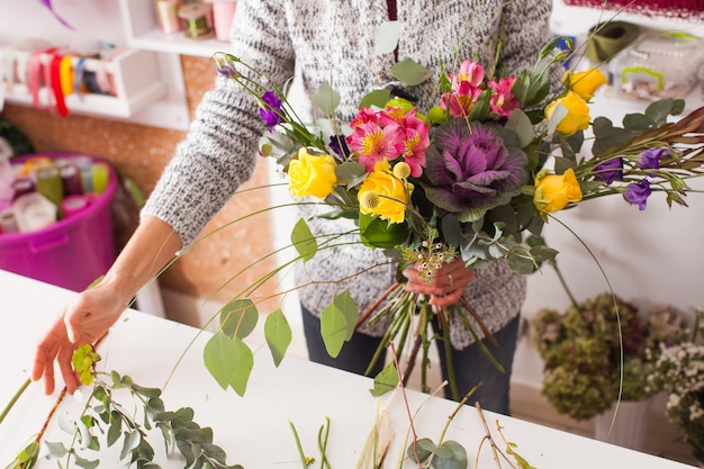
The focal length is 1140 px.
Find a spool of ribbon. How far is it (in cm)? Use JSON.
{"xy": [34, 212], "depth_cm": 269.4}
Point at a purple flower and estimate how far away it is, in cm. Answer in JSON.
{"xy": [472, 169], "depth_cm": 145.3}
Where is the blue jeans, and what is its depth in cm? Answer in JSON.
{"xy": [461, 361], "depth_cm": 195.7}
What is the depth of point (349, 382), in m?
1.645
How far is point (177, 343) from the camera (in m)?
1.730
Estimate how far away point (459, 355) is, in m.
1.956
